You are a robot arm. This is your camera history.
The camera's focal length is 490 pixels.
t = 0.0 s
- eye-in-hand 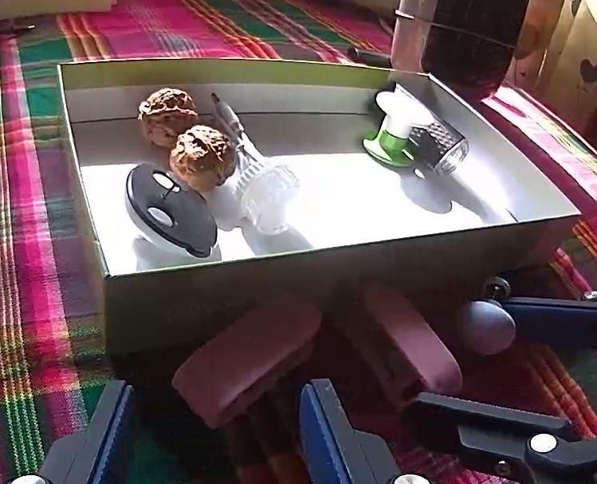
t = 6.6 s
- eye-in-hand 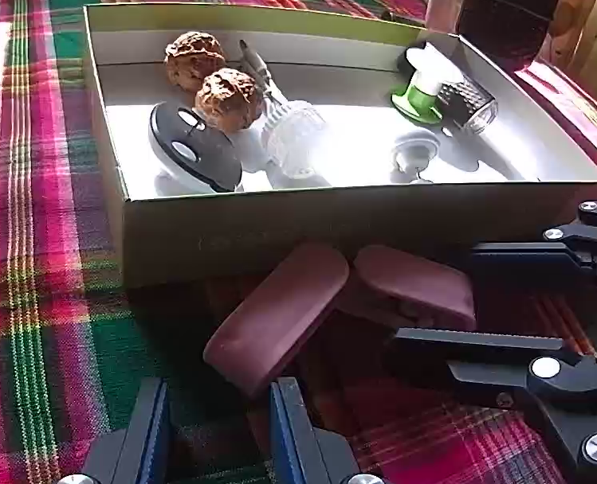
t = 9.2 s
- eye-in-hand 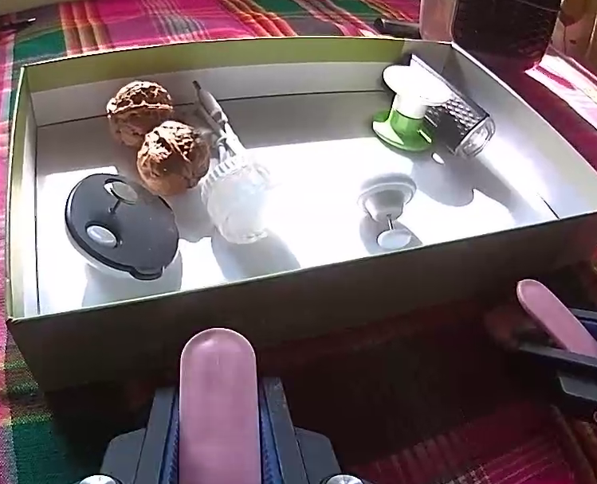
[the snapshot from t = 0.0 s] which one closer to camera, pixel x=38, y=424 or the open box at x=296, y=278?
The nearer one is pixel x=38, y=424.
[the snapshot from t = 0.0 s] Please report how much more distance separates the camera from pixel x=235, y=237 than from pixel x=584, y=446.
By about 0.094 meters.
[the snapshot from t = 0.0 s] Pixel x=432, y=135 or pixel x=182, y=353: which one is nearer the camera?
Pixel x=182, y=353 is closer to the camera.
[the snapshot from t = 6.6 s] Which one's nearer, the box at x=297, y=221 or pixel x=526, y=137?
The box at x=297, y=221, it seems.
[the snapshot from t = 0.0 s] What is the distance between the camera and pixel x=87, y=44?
Depth: 0.306 meters.
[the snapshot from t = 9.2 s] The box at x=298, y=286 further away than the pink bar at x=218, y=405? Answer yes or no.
yes
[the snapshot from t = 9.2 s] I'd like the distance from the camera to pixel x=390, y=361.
Pixel x=390, y=361 sits about 0.157 meters away.
